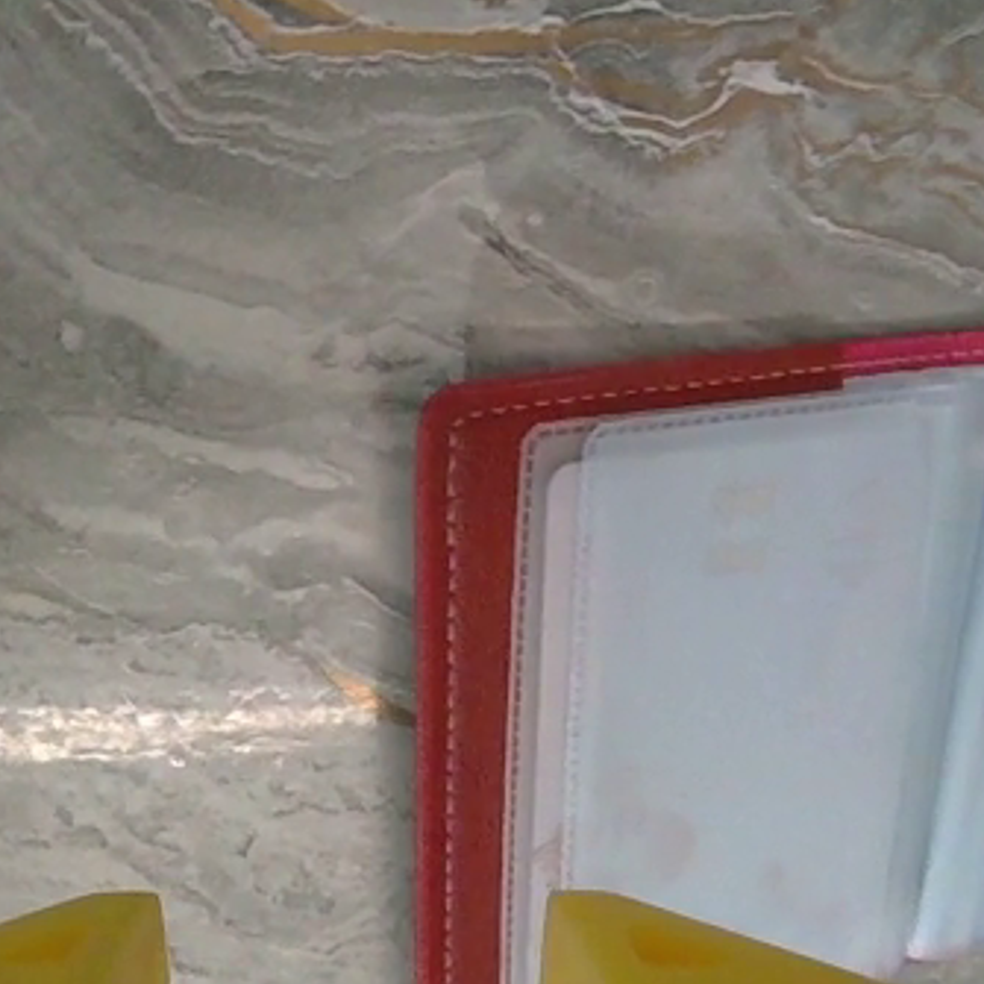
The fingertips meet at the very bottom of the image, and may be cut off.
Does the wallet at [847, 653] lie on the left-hand or right-hand side of the gripper?
right
Is the red card holder at [477, 424] further left than the gripper is?
No
How much further along its pointing direction must the tool tip go to reach the level of the wallet at [847, 653] (centimeters)? No need to be exact.
7
Which way, up or down in its own camera frame, should the end effector shift to point directly at the red card holder at [477, 424]?
up
